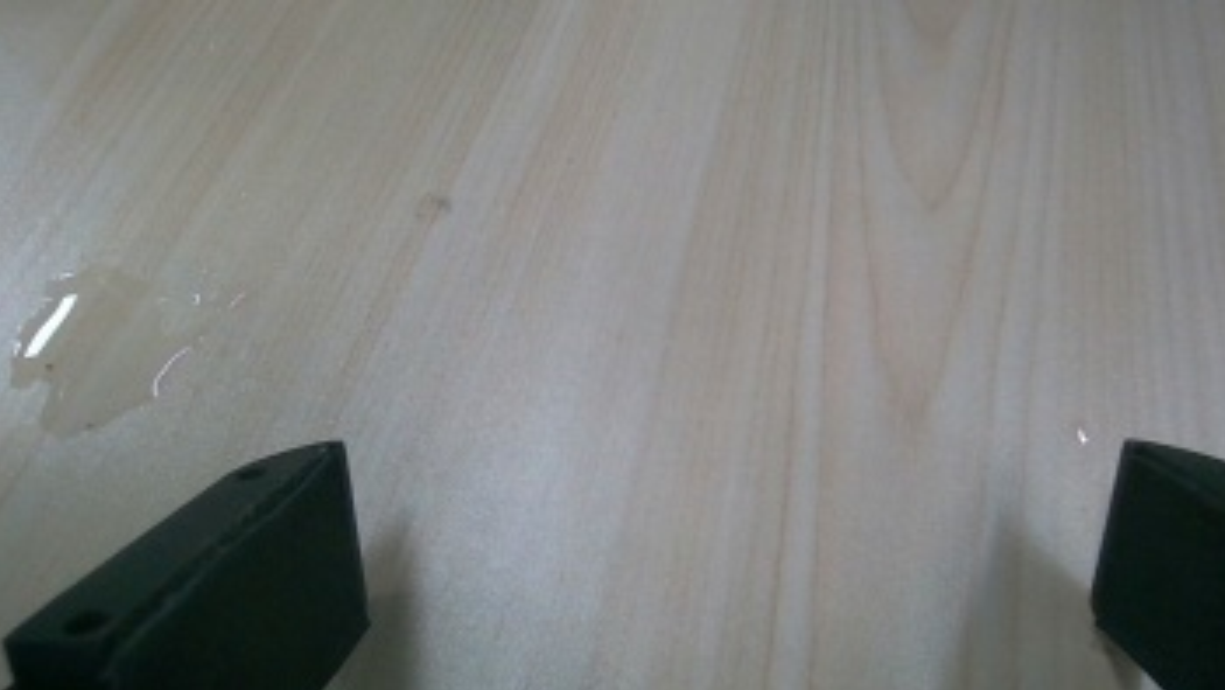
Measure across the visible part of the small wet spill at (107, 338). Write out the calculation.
Real span ~ 2.5 cm
Edges: (42, 420), (151, 283)
Span in the image = sqrt((151 - 42)**2 + (420 - 283)**2) = 175 px
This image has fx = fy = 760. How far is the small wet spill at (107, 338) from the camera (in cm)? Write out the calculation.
Depth = focal length * real span / span in the image = 760 * 2.5 / 175 = 10.9 cm
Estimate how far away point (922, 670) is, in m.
0.093
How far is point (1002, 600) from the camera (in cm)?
9.8
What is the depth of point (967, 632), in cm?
9.6
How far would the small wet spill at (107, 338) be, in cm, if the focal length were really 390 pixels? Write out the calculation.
Depth = focal length * real span / span in the image = 390 * 2.5 / 175 = 5.6 cm
